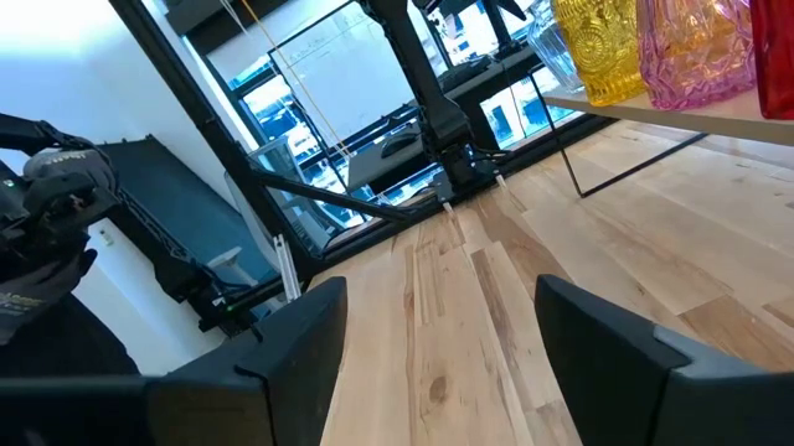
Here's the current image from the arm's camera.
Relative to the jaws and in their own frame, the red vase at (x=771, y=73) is 148 mm to the right, 56 mm up and 91 mm forward.
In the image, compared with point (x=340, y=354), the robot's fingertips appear higher.
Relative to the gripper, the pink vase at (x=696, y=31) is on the right.
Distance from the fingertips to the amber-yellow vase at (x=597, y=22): 302 mm.
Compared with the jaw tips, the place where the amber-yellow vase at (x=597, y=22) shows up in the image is higher.
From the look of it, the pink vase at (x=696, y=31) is 222 mm from the camera.
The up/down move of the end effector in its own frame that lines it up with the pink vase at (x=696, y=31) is 78 mm up.
